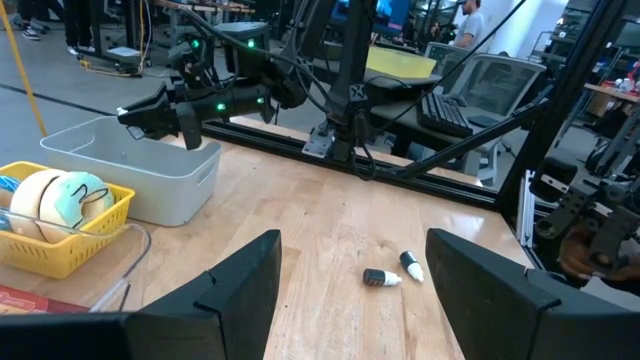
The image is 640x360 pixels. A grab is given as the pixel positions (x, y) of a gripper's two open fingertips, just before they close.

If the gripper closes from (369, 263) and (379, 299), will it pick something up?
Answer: Yes

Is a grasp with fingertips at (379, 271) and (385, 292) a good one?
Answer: Yes

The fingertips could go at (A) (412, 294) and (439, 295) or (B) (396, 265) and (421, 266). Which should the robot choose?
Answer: B

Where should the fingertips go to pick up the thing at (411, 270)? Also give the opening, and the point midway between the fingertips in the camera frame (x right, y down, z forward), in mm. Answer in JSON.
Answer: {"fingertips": [[390, 268], [426, 264]], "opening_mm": 62, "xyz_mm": [122, 118, 458]}

